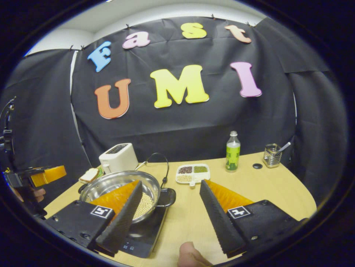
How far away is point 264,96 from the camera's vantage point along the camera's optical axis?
652 millimetres

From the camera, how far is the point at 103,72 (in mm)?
715

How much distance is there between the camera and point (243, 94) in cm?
68.1

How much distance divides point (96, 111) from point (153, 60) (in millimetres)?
630

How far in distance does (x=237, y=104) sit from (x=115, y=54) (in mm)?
1046

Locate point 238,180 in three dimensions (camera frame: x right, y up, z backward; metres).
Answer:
(0.272, -0.229, -0.436)

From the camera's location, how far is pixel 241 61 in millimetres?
623

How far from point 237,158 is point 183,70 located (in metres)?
0.693

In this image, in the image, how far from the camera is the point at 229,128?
29.51 inches

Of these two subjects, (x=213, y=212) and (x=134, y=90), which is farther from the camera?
(x=134, y=90)

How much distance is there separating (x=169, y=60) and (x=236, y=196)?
0.902 meters

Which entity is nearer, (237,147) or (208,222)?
(208,222)

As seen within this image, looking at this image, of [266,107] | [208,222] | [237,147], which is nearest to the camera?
[208,222]

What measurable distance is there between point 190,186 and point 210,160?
25.7 cm

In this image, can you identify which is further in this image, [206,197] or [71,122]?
[71,122]

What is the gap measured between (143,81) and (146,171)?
668 millimetres

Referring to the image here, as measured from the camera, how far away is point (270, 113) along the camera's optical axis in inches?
26.27

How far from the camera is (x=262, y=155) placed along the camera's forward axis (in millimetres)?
590

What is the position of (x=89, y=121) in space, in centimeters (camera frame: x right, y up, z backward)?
(-73.8, 11.9, -80.8)

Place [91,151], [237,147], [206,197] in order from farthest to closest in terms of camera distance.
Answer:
[91,151] > [237,147] > [206,197]

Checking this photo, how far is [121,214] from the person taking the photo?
6.7cm

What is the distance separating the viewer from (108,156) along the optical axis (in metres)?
0.487

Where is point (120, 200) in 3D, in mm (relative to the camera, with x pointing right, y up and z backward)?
(-54, -73, -89)
